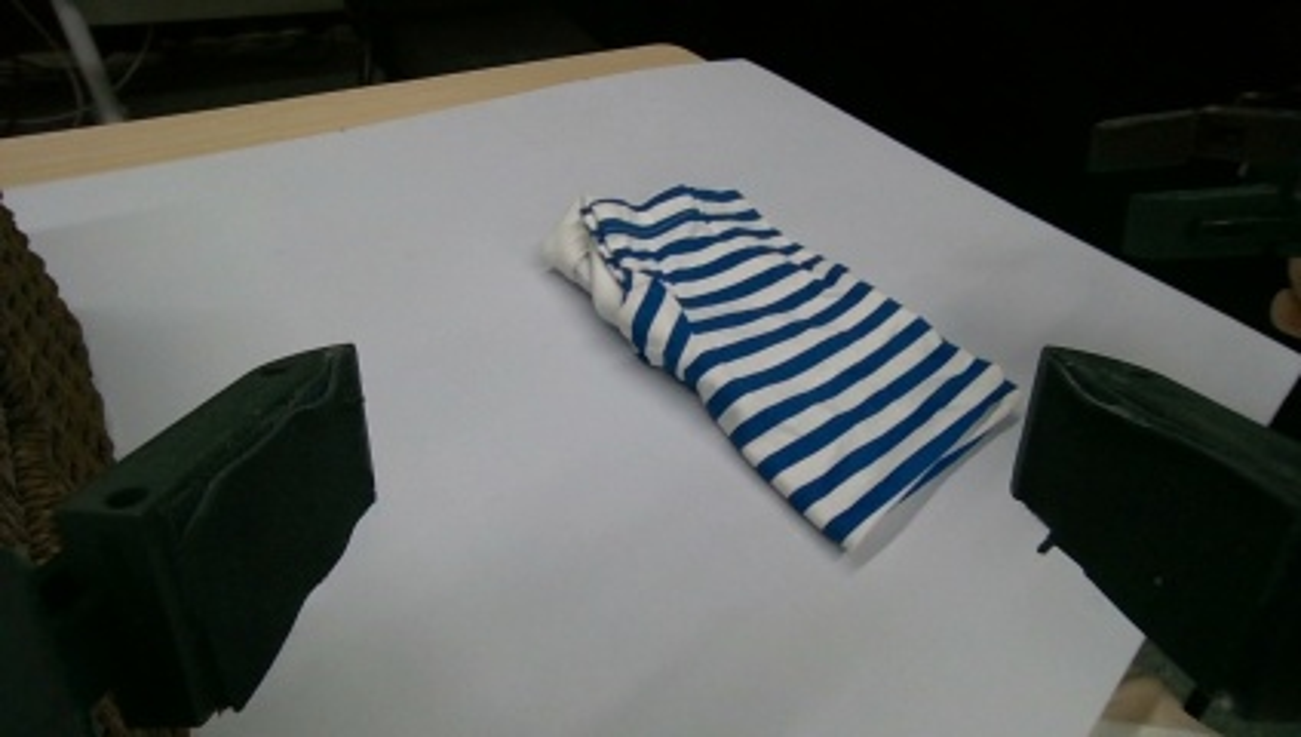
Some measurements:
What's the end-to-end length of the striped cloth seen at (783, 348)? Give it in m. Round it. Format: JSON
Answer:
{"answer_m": 0.21}
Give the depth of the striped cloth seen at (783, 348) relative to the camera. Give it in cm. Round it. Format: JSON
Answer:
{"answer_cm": 33}
